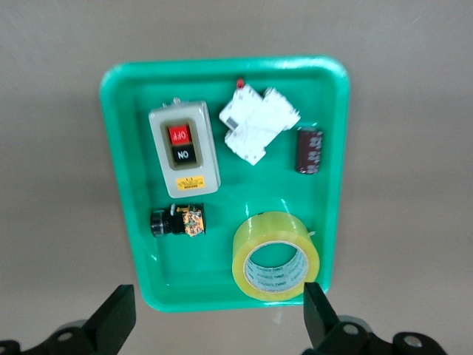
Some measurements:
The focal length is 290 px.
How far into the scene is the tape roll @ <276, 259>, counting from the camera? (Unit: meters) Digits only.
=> 0.415
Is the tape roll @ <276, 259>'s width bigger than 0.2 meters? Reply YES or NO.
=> NO.
